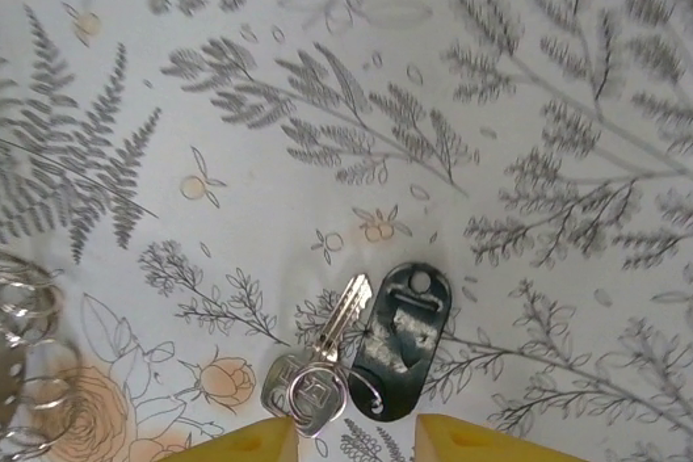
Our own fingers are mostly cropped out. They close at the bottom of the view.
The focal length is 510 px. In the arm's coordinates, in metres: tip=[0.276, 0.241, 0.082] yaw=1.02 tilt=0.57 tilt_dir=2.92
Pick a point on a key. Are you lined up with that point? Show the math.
Key: pixel (322, 390)
Where the gripper would land: (395, 386)
Gap right in the image ≈ -0.024 m
Gap up in the image ≈ -0.002 m
Image right, in the arm's axes = (cos(yaw), sin(yaw)) = (cos(1.02), sin(1.02)) = (0.523, 0.852)
Image up, in the arm's axes = (-sin(yaw), cos(yaw)) = (-0.852, 0.523)
Move = gap right × image right + gap up × image up = -0.024 × (0.523, 0.852) + (-0.002) × (-0.852, 0.523) = (-0.011, -0.021) m
New position = tip + move = (0.276, 0.241) + (-0.011, -0.021) = (0.265, 0.220) m
Distance to move = √((-0.011)² + (-0.021)²) = 0.024 m
Lined up (within 0.02 m)? 0.024 ≥ 0.02, so no
